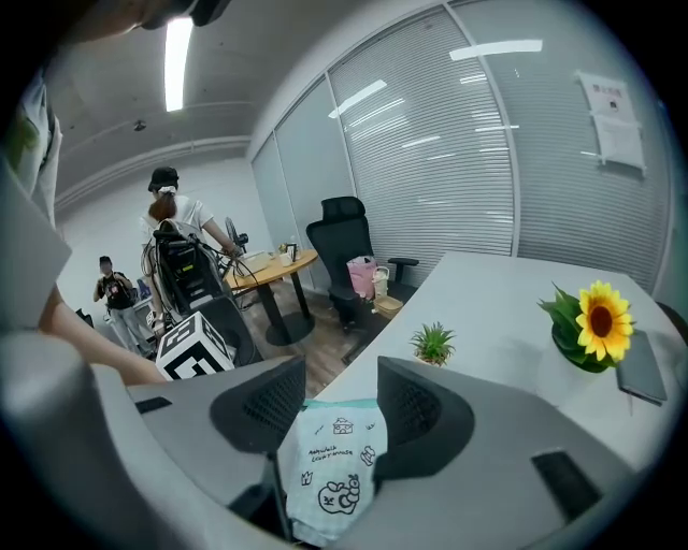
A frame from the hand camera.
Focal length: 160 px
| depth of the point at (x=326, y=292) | 216.5 cm |
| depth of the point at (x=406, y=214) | 103.2 cm |
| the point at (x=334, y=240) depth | 110.5 cm |
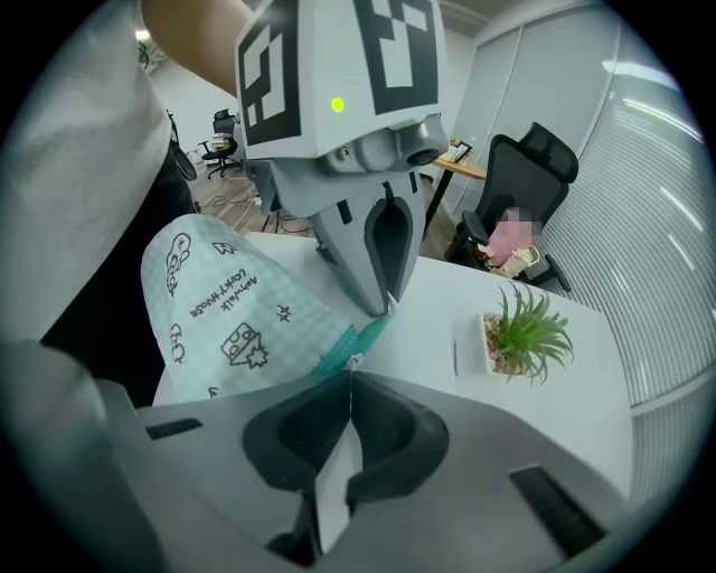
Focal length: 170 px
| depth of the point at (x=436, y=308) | 16.4 cm |
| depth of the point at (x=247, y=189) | 194.8 cm |
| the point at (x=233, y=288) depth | 9.8 cm |
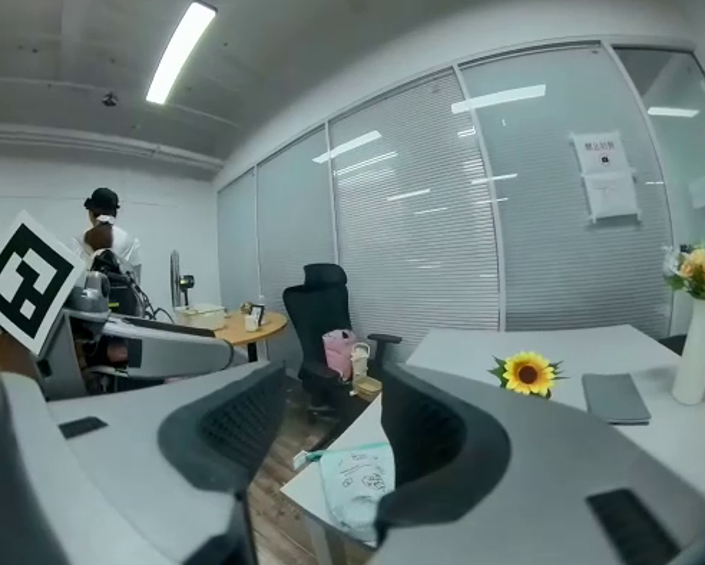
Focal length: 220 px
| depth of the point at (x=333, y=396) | 108.3 cm |
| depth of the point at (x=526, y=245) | 99.1 cm |
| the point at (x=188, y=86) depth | 141.4 cm |
